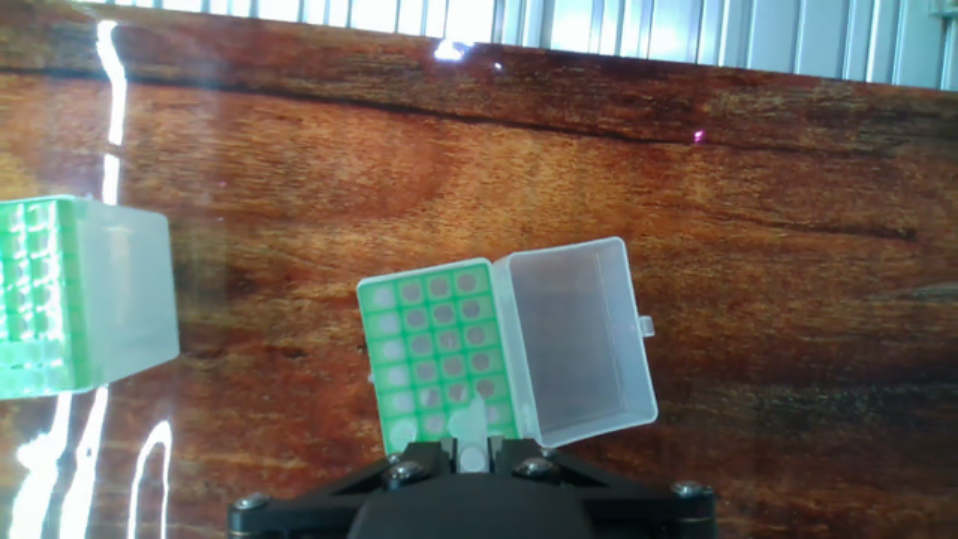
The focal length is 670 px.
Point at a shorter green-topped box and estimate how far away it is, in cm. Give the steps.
Pixel: (87, 313)
Opposite edges: (89, 201), (89, 388)
Span in the image = 388 - 201 = 187 px
True span ≈ 12.2 cm
Distance = focal length * true span / span in the image = 670 * 12.2 / 187 = 43.7 cm
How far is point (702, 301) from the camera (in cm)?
55.3
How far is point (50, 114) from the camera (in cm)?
56.0
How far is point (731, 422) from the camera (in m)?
0.553
